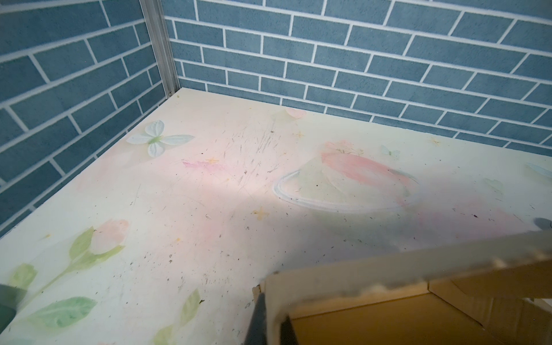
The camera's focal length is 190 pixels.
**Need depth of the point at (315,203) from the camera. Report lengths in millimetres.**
Close to 307 mm.

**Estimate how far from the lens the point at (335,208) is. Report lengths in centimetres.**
Approximately 30.4 cm.

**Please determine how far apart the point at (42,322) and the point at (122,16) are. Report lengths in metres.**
Straight line: 0.497 m.

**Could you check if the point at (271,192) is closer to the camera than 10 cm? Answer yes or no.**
no

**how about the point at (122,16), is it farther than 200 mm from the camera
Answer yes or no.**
yes

